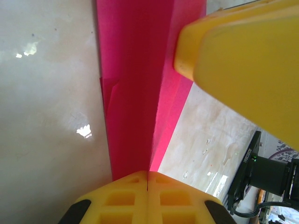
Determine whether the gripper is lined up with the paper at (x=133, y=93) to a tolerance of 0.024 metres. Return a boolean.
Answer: false
